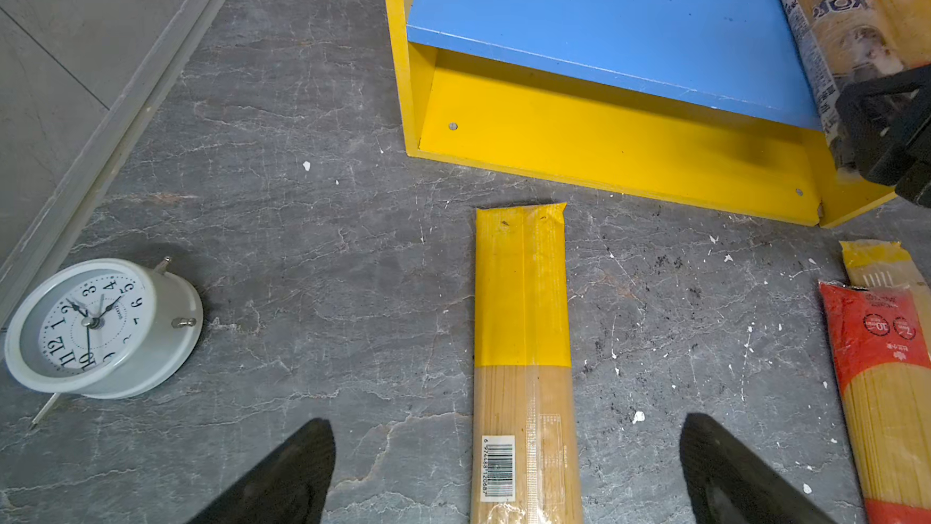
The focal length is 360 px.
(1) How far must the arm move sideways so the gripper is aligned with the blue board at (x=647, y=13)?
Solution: Right by 12.0 cm.
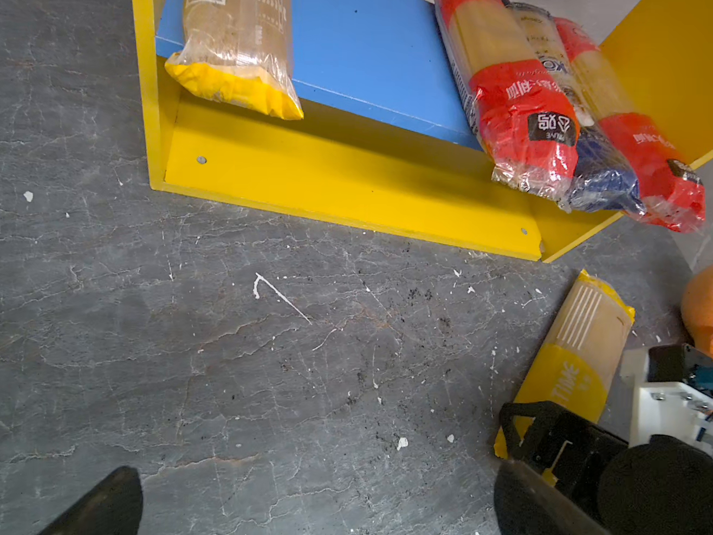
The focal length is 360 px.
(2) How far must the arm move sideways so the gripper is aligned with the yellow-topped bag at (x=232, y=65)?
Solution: Left by 4.7 cm.
